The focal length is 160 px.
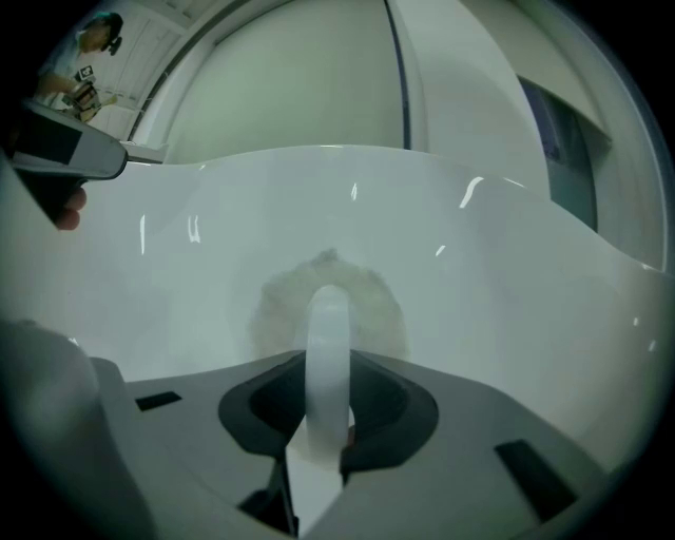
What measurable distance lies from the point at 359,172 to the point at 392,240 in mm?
81

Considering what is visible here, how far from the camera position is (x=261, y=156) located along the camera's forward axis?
164mm

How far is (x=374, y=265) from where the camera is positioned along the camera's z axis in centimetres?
14.3

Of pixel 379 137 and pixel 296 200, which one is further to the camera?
pixel 379 137

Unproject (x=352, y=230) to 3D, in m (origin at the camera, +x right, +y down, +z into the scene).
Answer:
(0.015, -0.040, 0.148)

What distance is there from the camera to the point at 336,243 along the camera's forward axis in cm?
14.8

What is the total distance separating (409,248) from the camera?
0.474 feet

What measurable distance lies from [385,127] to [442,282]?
42.5 cm

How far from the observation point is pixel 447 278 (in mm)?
142

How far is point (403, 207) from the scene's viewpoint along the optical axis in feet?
0.49

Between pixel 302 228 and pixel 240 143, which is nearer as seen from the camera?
pixel 302 228

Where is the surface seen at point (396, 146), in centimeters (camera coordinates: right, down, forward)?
(14.7, -31.5, 32.3)

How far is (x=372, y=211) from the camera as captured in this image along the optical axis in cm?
14.9

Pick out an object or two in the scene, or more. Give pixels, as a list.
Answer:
- person (91, 47)

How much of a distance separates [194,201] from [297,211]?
167 millimetres

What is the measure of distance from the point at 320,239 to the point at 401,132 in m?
0.41

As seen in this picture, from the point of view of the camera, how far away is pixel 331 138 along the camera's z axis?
35.7 cm

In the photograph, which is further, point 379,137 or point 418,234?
point 379,137
